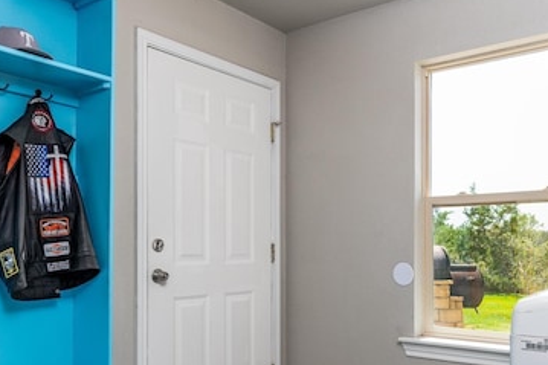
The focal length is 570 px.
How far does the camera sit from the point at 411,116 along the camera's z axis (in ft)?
9.98

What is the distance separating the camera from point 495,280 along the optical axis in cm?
278

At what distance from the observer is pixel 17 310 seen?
2152 millimetres

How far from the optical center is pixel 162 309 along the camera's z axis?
2772 millimetres

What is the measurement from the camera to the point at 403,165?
3.04 metres

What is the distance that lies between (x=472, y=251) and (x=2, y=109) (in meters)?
2.21

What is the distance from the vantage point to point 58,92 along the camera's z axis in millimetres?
2353

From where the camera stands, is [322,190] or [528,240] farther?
[322,190]

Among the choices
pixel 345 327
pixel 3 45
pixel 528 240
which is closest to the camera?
pixel 3 45

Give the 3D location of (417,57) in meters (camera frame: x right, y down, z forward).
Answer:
(0.76, -0.66, 3.04)

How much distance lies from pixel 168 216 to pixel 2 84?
3.13ft

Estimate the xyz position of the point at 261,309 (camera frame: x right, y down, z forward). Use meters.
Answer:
(-0.07, 0.74, 3.30)

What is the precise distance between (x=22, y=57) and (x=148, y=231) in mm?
1000

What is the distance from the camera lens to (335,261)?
3268mm

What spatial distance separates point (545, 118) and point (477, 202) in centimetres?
51

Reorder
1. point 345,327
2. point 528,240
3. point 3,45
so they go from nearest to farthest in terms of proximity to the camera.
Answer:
point 3,45, point 528,240, point 345,327

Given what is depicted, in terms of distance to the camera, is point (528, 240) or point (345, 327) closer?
point (528, 240)

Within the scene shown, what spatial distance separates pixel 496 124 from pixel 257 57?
1421mm

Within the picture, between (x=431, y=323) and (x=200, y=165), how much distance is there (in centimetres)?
148

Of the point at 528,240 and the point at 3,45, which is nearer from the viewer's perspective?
the point at 3,45

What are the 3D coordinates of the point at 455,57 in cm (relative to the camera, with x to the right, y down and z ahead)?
(94, -64, 295)

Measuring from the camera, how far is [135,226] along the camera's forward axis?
2.70 m

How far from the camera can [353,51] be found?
10.9 ft
